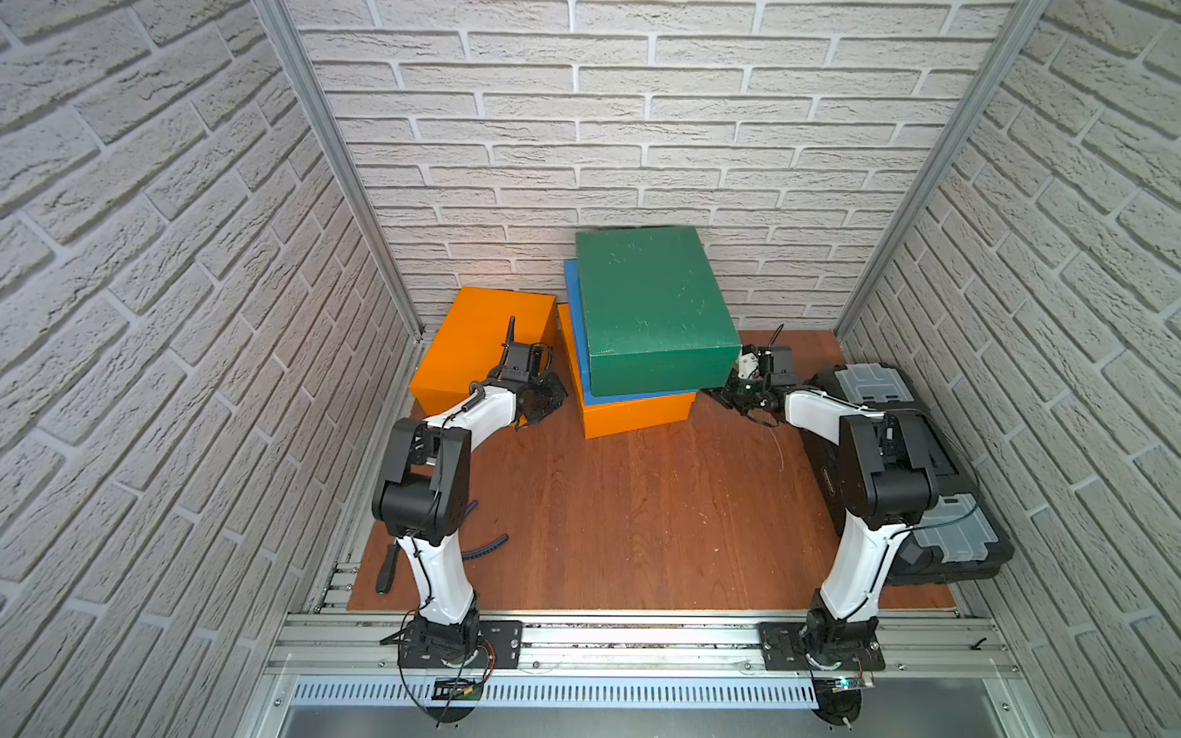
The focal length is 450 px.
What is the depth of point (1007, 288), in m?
0.749
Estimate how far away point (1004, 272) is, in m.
0.754
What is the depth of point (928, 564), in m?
0.693
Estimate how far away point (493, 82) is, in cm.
80.2
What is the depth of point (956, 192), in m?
0.867
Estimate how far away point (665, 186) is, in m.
0.960
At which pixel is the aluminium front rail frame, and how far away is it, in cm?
(619, 662), 74.9 cm
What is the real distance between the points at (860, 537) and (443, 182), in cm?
99.0
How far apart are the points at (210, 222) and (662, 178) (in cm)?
76.8
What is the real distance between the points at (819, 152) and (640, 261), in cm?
43.6
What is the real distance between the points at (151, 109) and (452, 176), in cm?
48.0
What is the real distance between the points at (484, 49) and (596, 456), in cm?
79.4
